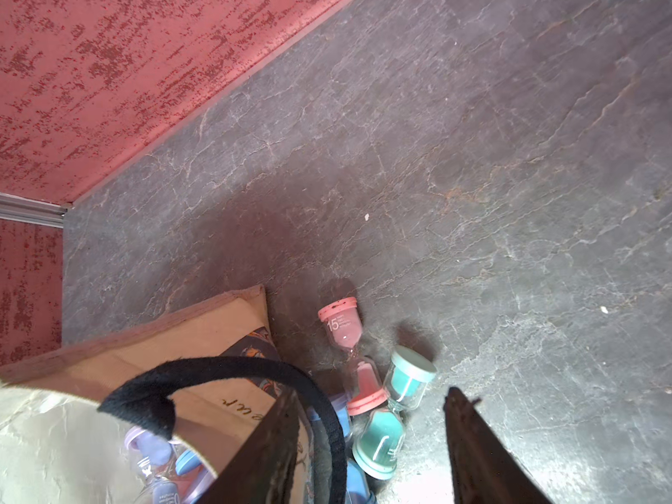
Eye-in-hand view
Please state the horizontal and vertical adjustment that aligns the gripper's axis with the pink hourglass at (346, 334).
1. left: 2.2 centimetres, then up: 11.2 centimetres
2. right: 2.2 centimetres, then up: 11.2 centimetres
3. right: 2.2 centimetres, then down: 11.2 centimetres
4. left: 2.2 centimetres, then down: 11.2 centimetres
4
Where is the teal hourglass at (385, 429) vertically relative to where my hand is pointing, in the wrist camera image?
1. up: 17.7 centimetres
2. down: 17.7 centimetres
2
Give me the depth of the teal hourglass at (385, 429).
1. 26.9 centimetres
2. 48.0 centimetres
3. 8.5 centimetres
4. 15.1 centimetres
1
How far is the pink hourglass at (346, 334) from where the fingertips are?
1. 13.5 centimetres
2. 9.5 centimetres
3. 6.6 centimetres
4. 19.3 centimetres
4
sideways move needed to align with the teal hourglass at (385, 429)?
right: 1.7 centimetres
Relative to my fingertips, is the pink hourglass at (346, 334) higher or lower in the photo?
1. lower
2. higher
2
